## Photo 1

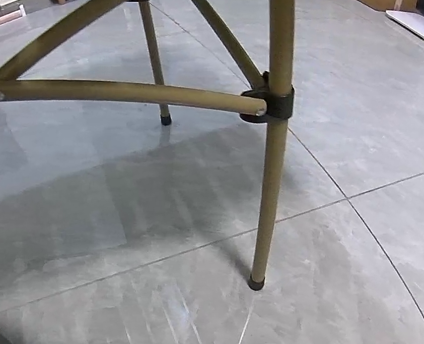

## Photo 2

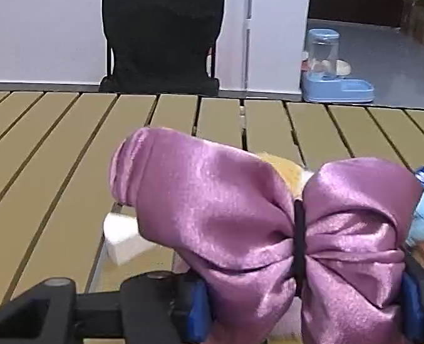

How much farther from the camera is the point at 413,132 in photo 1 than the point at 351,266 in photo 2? 698 millimetres.
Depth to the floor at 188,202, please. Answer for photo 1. Approx. 629 millimetres.
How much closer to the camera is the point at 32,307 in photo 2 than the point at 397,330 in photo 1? 371 millimetres.
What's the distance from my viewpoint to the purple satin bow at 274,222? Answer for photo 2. Approx. 118 millimetres.
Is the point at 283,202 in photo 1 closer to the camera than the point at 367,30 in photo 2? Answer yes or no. Yes.
